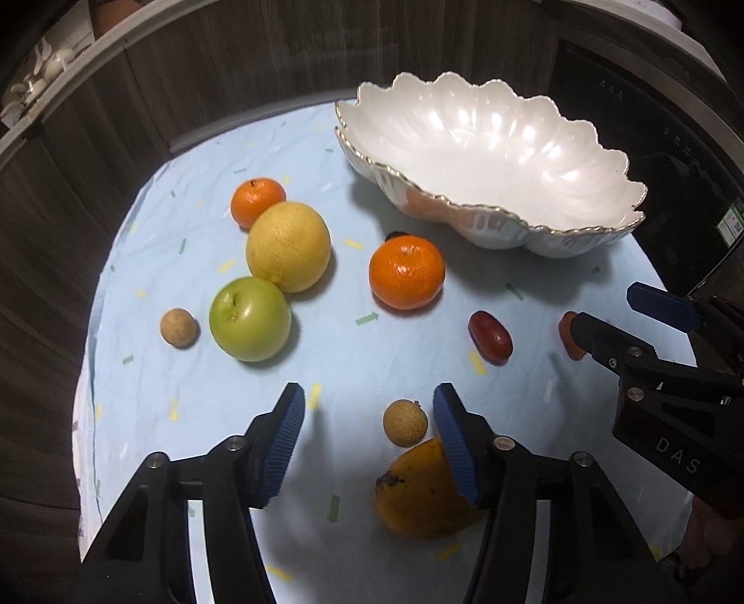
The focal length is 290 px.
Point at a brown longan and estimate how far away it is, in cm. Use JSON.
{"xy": [178, 328], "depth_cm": 16.0}
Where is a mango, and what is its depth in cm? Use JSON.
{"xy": [421, 493], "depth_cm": 9.9}
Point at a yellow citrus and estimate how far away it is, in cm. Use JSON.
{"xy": [288, 253], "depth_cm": 15.3}
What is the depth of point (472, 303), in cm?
17.8
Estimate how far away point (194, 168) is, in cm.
28.5
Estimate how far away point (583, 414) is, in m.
0.14
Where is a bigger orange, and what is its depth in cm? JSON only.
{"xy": [406, 272], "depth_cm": 15.5}
